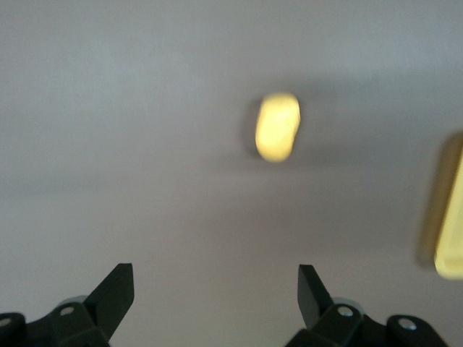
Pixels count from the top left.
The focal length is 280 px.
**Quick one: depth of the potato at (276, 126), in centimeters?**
37.3 centimeters

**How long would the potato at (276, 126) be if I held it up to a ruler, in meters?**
0.102 meters

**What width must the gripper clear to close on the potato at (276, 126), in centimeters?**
5.9 centimeters

